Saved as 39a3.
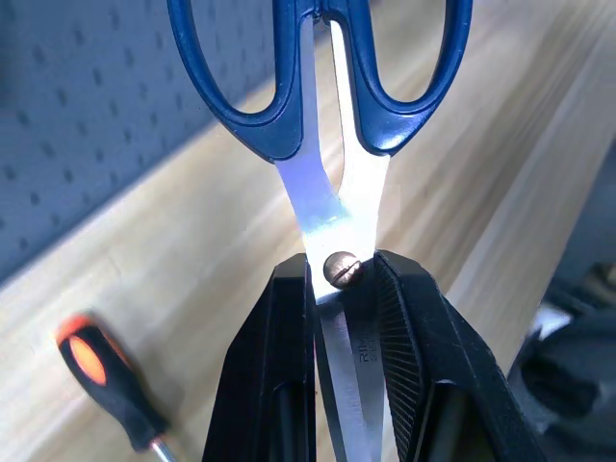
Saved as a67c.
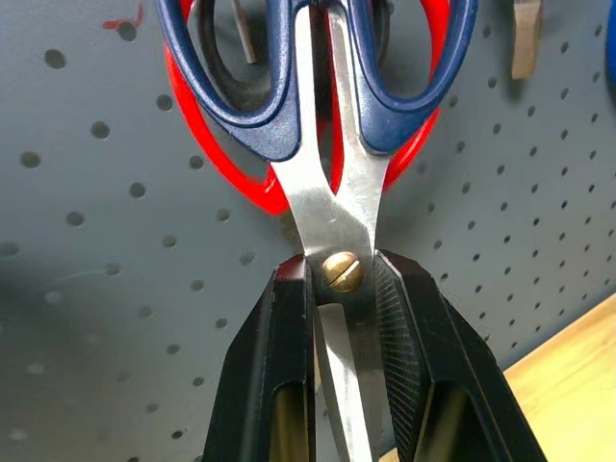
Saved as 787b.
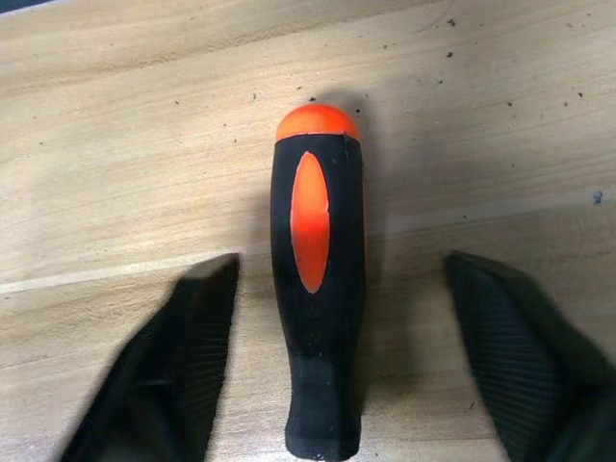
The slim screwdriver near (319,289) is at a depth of 0.093 metres.
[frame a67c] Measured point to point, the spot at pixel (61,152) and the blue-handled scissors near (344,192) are 0.114 metres apart.
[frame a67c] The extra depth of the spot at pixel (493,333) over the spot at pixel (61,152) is 0.143 metres.
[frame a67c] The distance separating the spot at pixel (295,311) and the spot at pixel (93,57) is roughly 0.122 metres.
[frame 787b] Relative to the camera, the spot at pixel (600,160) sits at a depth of 0.107 metres.
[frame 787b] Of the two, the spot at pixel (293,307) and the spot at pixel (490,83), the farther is the spot at pixel (490,83).
